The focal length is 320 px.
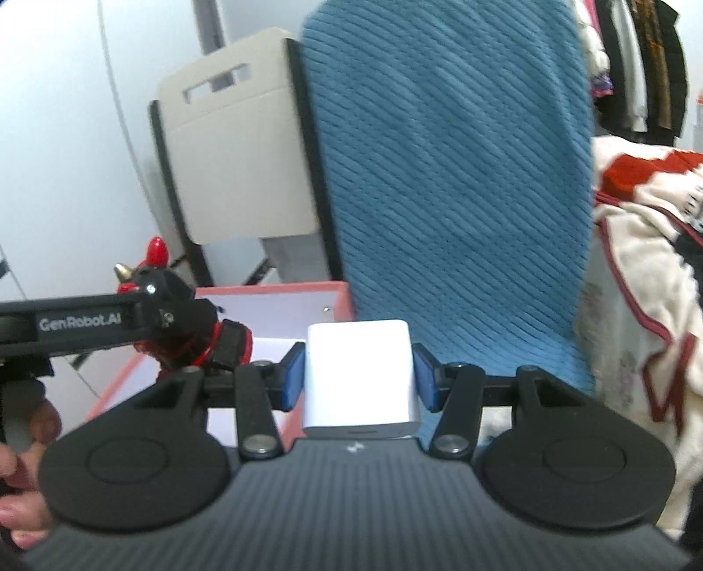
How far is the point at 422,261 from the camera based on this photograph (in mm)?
439

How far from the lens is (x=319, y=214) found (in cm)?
48.9

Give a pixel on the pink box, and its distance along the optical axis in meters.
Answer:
[272, 290], 0.522 meters

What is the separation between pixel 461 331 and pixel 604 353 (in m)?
0.22

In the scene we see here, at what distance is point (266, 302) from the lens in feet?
1.76

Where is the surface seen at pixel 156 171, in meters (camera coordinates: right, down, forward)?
(-0.456, -0.227, 0.622)

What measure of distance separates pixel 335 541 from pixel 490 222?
16.26 inches

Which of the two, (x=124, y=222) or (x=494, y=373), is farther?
(x=124, y=222)

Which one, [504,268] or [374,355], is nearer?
[374,355]

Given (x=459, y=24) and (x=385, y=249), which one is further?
(x=385, y=249)

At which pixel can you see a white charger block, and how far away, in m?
(360, 377), 0.113 m

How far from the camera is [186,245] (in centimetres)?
61.0

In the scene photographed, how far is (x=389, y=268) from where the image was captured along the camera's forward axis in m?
0.45

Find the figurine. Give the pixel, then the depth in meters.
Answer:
(150, 281), 0.160 meters

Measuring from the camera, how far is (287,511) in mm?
39

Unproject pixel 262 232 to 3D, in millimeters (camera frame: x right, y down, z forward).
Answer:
(-162, -67, 552)

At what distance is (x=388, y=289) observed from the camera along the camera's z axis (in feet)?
1.53

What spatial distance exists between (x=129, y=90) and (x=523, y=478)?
82.9cm

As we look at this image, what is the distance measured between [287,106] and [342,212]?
184 mm

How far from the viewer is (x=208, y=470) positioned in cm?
4.5
